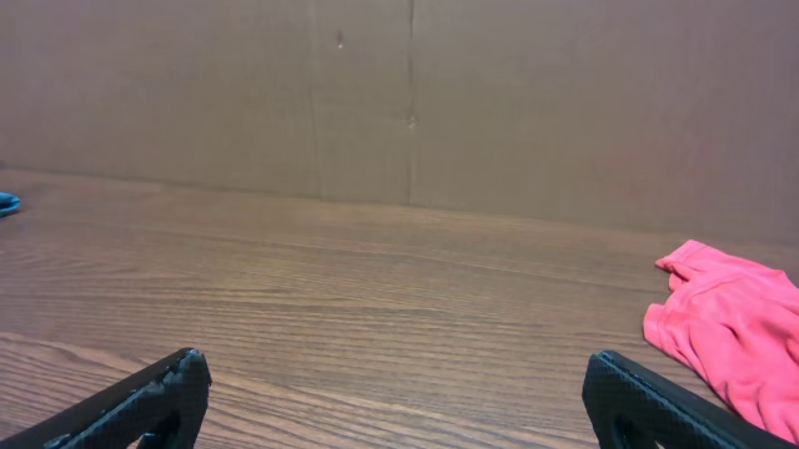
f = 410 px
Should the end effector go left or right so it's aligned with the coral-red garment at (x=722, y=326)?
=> right
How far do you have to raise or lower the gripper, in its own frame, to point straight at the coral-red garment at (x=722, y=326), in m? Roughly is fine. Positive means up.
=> -0.17
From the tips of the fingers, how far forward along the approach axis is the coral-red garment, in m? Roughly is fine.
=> 0.22
